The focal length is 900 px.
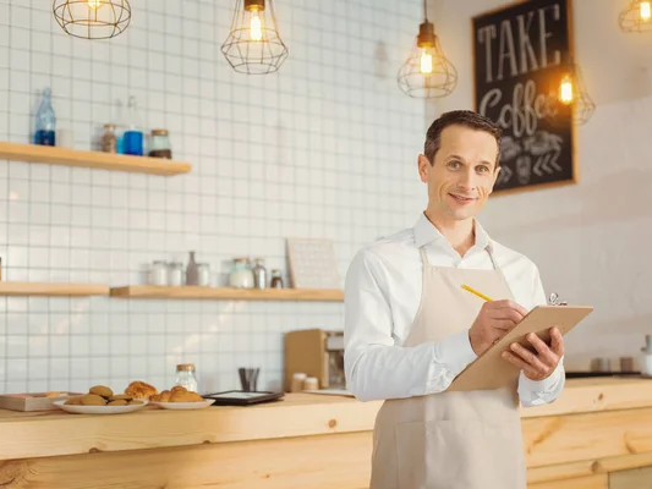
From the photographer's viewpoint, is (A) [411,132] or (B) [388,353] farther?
(A) [411,132]

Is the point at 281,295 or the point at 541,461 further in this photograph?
the point at 281,295

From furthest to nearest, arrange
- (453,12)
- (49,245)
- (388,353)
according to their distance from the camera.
1. (453,12)
2. (49,245)
3. (388,353)

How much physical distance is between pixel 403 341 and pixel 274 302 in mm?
3053

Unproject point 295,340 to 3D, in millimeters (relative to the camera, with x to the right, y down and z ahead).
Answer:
(-170, 533, 5008)

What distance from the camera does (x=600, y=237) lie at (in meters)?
4.65

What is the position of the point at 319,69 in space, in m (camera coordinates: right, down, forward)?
(-0.04, -1.05, 5.37)

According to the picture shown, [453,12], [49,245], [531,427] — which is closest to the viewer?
[531,427]

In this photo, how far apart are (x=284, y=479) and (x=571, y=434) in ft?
4.01

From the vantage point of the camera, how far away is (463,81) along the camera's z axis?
218 inches

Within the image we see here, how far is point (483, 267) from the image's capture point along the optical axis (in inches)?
88.4

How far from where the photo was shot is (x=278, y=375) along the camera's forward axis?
506 cm

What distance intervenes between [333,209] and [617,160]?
1.64 m

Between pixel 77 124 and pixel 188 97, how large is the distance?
2.12 ft

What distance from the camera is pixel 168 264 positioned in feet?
15.1

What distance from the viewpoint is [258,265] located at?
4.85 metres

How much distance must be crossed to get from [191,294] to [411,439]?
8.54 ft

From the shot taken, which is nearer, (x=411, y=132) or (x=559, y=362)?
(x=559, y=362)

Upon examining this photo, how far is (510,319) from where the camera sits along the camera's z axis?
178 cm

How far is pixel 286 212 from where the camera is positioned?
515cm

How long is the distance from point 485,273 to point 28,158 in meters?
2.72

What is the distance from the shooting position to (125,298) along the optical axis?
4.55 metres

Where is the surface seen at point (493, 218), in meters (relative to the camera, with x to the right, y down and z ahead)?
(0.99, -0.16, 5.32)
